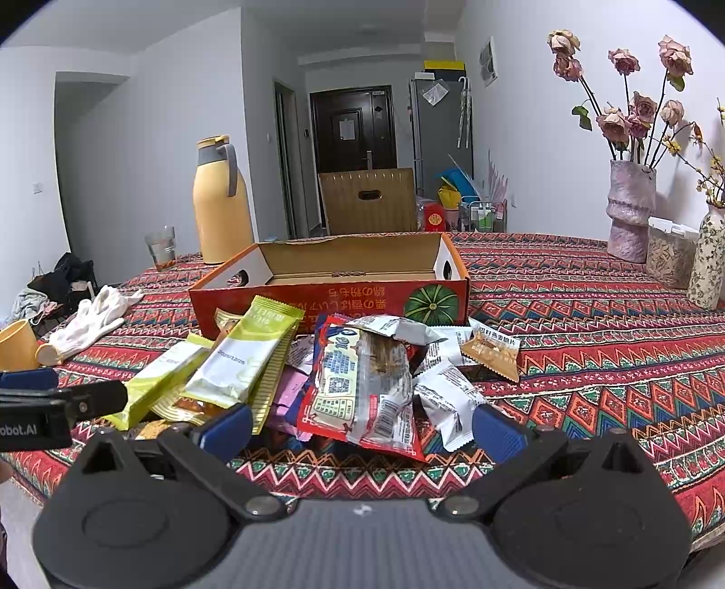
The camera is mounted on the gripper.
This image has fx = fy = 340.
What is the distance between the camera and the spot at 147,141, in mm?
Approximately 2422 millimetres.

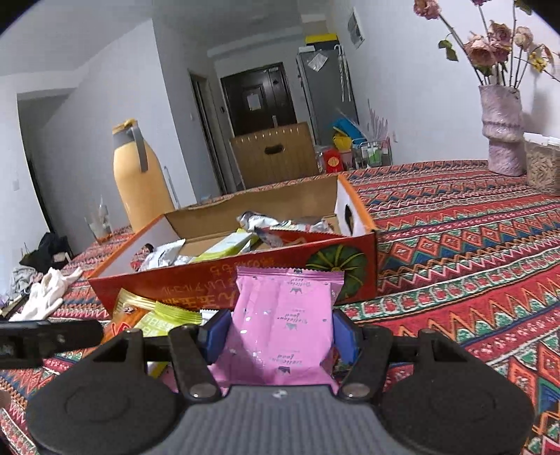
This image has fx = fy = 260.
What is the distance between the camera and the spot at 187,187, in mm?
Approximately 2758 millimetres.

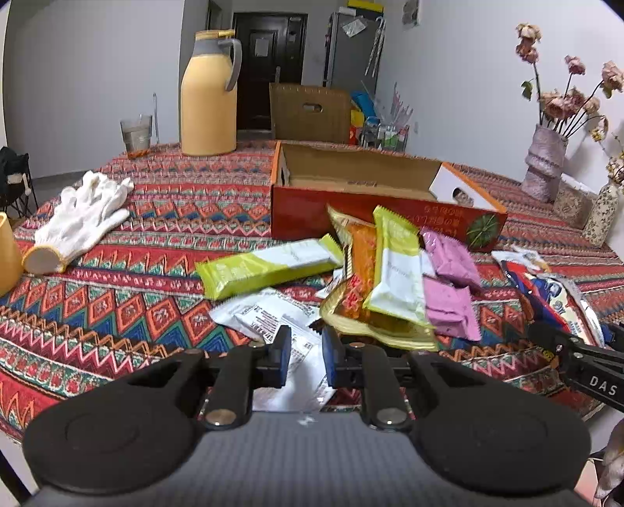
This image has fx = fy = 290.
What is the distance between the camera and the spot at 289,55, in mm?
Approximately 3863 millimetres.

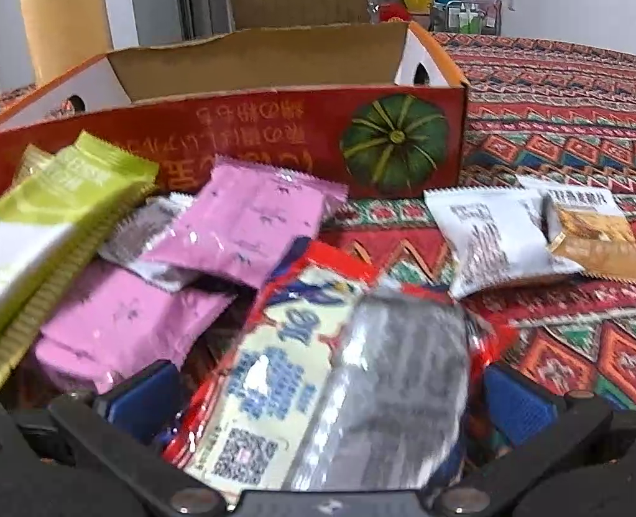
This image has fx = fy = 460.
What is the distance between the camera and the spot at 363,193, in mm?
Approximately 263 millimetres.

